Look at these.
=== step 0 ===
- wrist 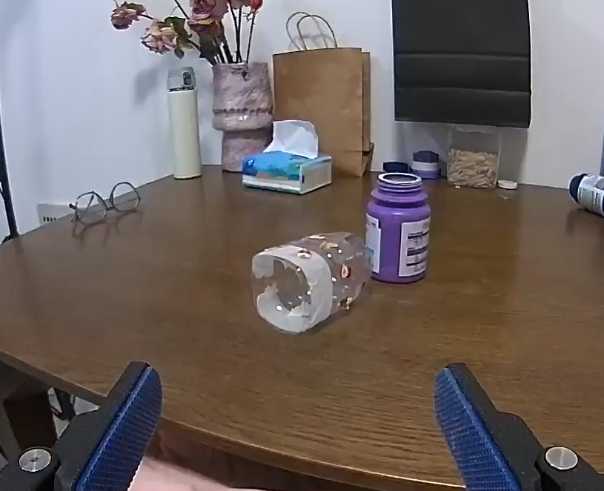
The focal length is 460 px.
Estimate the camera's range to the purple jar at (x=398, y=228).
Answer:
Relative to the camera, the purple jar at (x=398, y=228) sits at a depth of 42.4 centimeters.
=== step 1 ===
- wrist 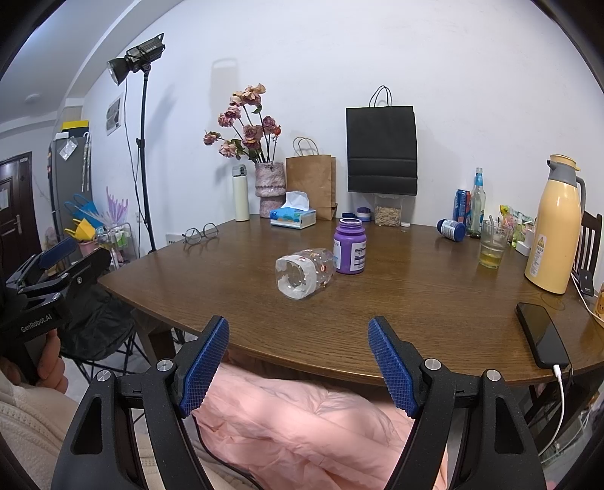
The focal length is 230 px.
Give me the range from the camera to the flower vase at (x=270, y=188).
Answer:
In camera coordinates, the flower vase at (x=270, y=188) has a depth of 94.1 centimeters.
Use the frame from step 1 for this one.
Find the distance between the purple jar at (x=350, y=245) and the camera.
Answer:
Judging by eye, the purple jar at (x=350, y=245) is 42.2 centimeters from the camera.
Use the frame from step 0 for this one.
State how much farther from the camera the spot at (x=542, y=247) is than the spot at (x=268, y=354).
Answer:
Along the optical axis, the spot at (x=542, y=247) is offset behind the spot at (x=268, y=354) by 19.0 centimeters.
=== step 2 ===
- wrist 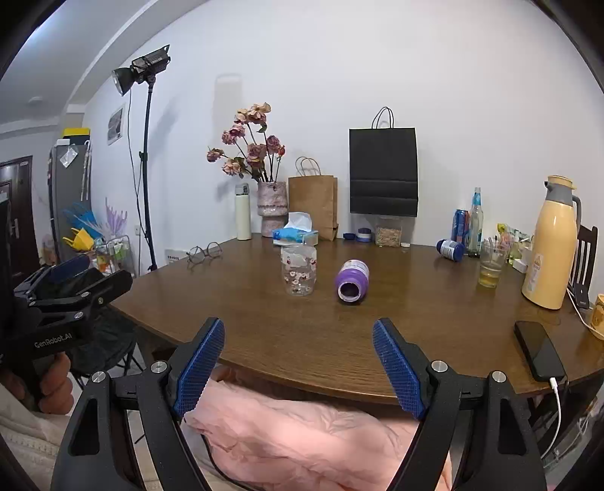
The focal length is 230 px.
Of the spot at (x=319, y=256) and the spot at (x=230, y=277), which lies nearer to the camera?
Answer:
From the camera's viewpoint, the closer of the spot at (x=319, y=256) and the spot at (x=230, y=277) is the spot at (x=230, y=277).
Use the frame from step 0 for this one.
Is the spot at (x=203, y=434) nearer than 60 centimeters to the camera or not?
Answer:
Yes
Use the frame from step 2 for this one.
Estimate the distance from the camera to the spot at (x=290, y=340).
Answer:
The spot at (x=290, y=340) sits 32.7 centimeters from the camera.
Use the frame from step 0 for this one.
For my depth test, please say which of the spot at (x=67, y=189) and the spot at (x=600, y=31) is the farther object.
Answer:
Between the spot at (x=67, y=189) and the spot at (x=600, y=31), the more distant from the lens is the spot at (x=67, y=189).
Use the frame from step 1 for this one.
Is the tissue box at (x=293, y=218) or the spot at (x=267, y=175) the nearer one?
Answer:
Depth-wise, of the tissue box at (x=293, y=218) and the spot at (x=267, y=175), the nearer is the tissue box at (x=293, y=218).
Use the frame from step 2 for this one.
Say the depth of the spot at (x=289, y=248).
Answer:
The camera is separated from the spot at (x=289, y=248) by 45.2 centimeters.
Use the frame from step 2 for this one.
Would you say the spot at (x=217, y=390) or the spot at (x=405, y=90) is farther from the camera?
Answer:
Of the two, the spot at (x=217, y=390) and the spot at (x=405, y=90), the farther is the spot at (x=405, y=90).
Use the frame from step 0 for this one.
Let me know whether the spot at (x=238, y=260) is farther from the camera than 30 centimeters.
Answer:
Yes
